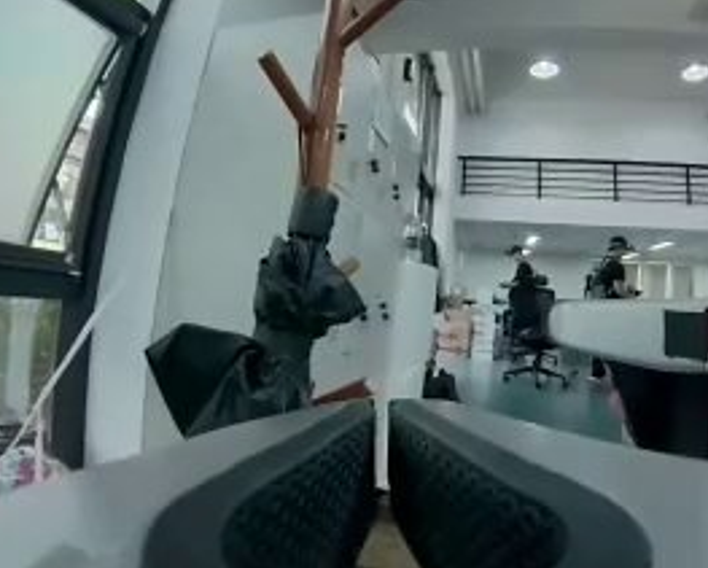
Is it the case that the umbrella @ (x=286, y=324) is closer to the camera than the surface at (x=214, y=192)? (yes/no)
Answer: yes
